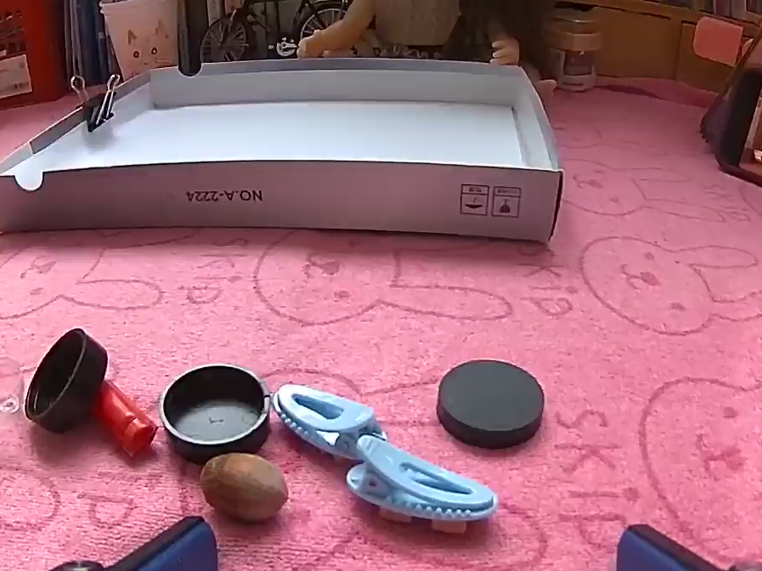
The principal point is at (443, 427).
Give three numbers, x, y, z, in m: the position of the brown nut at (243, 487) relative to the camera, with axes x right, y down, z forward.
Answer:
(-0.046, 0.028, 0.156)
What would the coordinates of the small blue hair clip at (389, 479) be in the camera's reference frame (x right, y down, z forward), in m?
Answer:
(-0.009, 0.026, 0.159)
